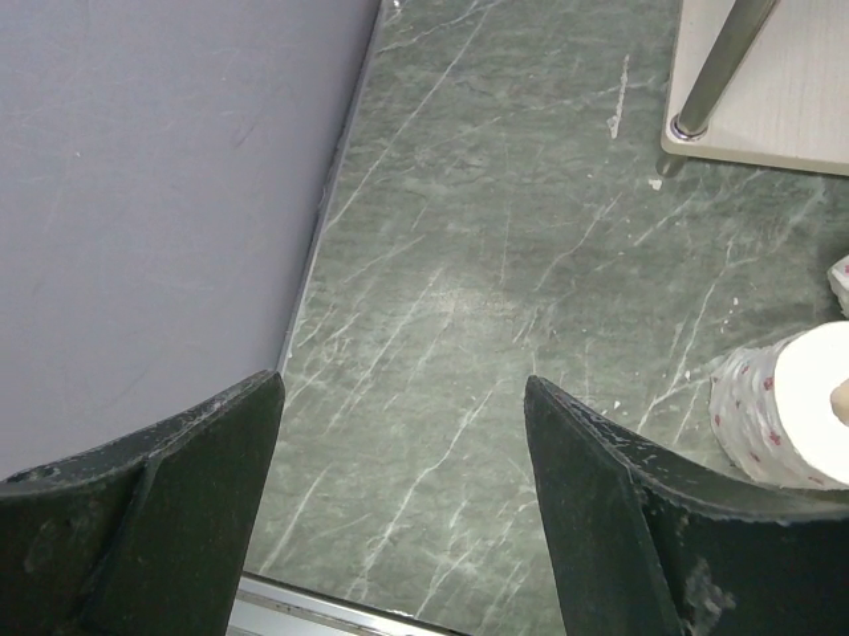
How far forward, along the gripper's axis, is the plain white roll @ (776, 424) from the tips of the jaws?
87 mm in the pointing direction.
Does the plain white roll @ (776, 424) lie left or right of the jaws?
Easy: right.
